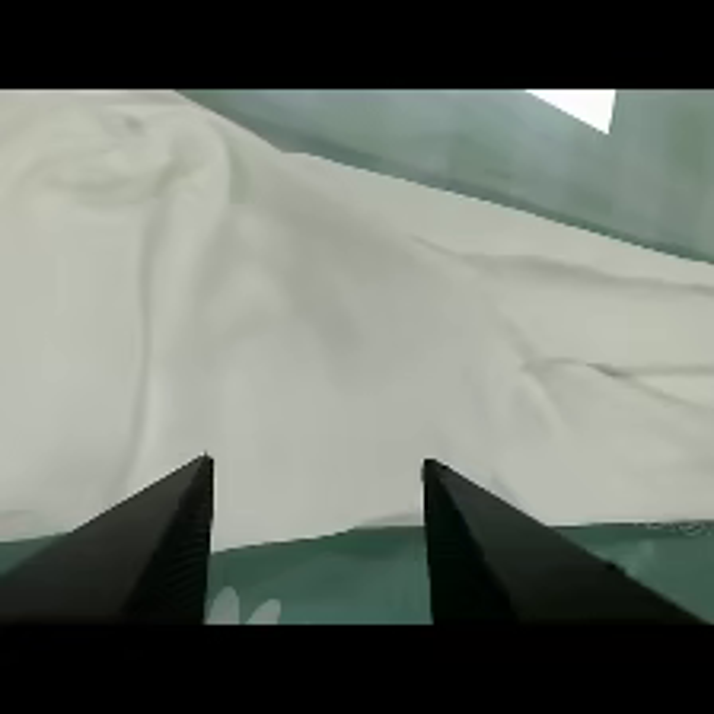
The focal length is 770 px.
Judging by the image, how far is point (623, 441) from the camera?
0.435m

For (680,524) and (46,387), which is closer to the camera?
(46,387)

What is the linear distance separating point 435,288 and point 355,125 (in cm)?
8.5

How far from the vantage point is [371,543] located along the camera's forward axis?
0.349m

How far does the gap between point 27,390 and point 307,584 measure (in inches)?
5.61

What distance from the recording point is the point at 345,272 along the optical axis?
34.5cm

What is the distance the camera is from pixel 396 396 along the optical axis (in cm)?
35.8

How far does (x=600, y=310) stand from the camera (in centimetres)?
42.8

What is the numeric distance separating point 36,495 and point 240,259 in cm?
12.2

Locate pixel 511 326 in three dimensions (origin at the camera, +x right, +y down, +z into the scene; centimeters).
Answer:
(9.2, -2.2, 39.4)

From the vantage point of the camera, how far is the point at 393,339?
1.173 feet

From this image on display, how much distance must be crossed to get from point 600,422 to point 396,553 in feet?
0.489

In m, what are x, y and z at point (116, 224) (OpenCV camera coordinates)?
(-0.083, -0.056, 0.294)

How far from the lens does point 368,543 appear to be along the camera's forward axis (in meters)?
0.348

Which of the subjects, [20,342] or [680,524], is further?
[680,524]

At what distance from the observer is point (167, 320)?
30.4 centimetres

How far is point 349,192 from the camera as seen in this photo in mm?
347

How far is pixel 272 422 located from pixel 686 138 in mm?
325

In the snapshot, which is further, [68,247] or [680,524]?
[680,524]

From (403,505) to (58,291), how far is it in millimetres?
179

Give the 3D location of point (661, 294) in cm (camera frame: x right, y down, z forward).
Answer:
(19.5, -4.4, 45.4)
